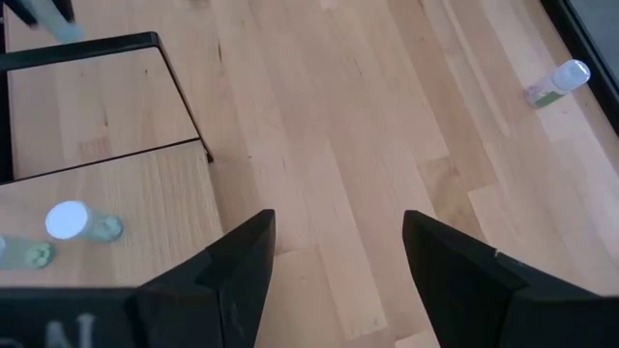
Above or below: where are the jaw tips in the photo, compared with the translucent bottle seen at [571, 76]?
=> Below.
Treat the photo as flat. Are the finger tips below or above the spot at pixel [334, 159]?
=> Below.
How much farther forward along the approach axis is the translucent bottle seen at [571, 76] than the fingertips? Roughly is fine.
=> 11 in.
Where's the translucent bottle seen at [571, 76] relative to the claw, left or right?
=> Right.
